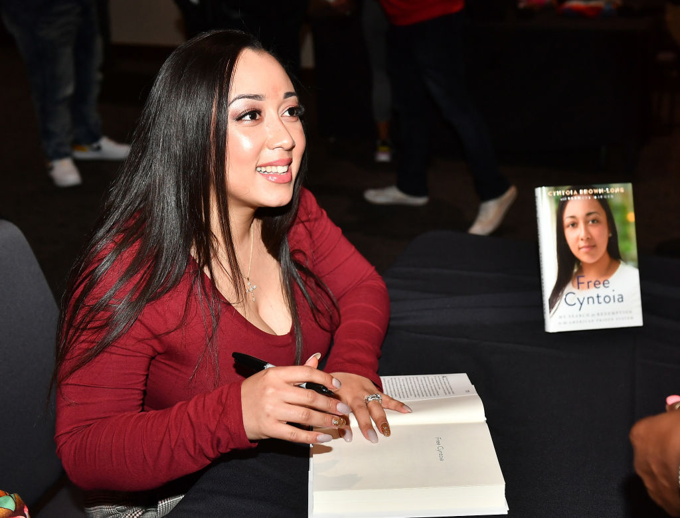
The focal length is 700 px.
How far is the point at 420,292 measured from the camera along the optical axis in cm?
152

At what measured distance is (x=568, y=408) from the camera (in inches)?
44.3

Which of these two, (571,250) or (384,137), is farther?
(384,137)

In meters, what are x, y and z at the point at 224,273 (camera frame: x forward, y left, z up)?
(1.26, 0.21, -0.03)

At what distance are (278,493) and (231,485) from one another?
0.23 ft

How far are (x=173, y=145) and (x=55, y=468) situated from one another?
0.65 meters

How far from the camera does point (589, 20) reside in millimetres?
4039

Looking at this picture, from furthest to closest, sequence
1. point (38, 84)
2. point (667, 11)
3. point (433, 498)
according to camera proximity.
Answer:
point (38, 84)
point (667, 11)
point (433, 498)

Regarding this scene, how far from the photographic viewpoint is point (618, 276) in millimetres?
1332

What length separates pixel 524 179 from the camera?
404 cm

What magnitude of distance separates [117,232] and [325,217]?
52cm

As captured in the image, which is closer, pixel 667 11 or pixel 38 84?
pixel 667 11

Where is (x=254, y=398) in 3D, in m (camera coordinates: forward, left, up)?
(0.96, 0.12, -0.19)

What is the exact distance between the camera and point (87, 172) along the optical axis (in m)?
4.32

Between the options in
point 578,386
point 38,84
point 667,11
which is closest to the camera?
point 578,386

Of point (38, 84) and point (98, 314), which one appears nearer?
point (98, 314)

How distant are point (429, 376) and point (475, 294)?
34cm

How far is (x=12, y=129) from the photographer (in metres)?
5.22

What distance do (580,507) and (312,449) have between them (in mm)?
371

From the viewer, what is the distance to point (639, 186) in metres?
3.87

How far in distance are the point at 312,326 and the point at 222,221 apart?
0.98ft

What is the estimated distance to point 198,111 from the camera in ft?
3.55

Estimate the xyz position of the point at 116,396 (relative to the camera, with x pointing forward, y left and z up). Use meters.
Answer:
(1.06, 0.34, -0.21)
